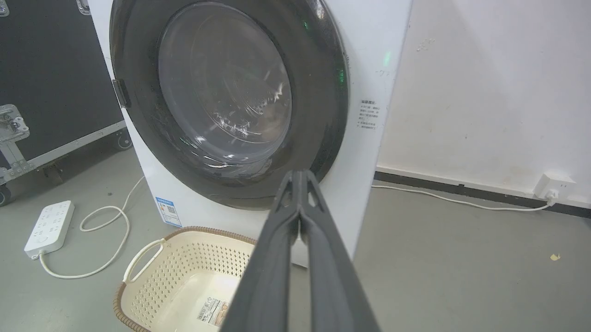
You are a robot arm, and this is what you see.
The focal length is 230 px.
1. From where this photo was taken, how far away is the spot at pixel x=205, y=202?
61.3 cm from the camera.
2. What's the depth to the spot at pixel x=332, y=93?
Maybe 31.7 cm.
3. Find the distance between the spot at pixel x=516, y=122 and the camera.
74.4 cm from the camera.
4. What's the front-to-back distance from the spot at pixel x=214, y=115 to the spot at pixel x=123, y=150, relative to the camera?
75.0 cm more distance.
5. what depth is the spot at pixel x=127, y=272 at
I'd say 45.4 cm.
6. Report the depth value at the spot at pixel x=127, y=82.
46.3 cm or so.
